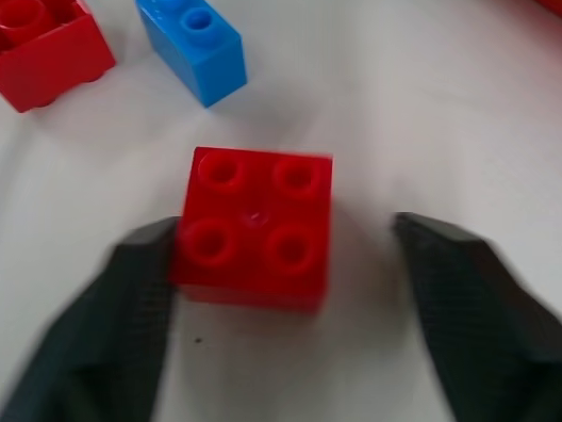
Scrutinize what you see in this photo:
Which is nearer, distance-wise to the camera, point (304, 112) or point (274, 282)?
point (274, 282)

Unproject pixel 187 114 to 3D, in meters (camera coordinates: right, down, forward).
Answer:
(-0.028, -0.029, 0.125)

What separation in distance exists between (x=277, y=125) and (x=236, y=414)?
7.6cm

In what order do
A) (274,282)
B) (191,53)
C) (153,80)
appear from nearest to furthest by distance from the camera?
(274,282)
(191,53)
(153,80)

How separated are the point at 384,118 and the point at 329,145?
0.061 ft

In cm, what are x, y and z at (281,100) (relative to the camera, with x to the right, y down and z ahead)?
(0.0, -3.3, 12.6)

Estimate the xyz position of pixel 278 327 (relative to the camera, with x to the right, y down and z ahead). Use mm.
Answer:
(-1, 27, 99)

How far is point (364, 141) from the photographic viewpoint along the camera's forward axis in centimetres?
11.9

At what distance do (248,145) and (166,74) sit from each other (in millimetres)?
38

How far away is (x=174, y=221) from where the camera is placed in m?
0.097

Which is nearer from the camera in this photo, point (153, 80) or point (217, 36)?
point (217, 36)

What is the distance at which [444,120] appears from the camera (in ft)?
0.396

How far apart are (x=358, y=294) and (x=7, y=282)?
0.088 m

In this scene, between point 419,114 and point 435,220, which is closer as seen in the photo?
point 435,220

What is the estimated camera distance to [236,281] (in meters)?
0.085

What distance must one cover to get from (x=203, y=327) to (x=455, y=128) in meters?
0.087

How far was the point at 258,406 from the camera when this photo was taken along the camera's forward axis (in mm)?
93

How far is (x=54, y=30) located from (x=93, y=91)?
0.024 meters

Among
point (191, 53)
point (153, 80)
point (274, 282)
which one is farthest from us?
point (153, 80)

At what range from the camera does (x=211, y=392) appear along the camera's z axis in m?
0.093

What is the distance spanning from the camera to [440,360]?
83mm

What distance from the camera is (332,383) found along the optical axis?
0.094m

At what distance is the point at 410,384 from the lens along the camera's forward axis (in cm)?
9.2
